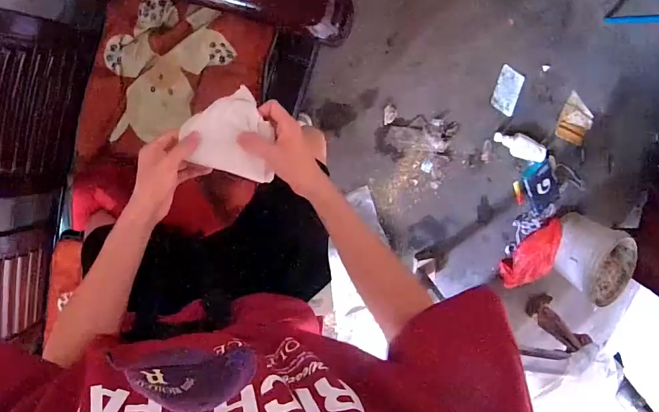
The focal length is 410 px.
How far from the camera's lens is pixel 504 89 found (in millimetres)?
1262

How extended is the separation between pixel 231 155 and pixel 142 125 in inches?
16.04

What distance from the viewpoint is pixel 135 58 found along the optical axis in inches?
29.88

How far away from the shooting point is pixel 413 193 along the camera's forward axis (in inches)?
52.19

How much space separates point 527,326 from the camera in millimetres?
1401

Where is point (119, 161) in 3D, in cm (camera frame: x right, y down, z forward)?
(-45.6, -9.6, 81.1)

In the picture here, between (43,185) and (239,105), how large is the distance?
21.71 inches

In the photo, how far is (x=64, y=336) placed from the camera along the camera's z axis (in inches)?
13.85

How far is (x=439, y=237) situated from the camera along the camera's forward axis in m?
1.363

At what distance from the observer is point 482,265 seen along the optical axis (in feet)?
4.625

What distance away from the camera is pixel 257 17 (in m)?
0.747

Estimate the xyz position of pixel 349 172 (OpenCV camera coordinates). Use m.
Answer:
(0.063, -0.101, 1.278)

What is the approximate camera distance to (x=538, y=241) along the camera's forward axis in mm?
1403

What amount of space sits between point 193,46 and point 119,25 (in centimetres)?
17.8

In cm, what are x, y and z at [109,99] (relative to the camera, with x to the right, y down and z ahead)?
(-47.2, -23.1, 77.7)

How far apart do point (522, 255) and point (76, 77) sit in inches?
59.29
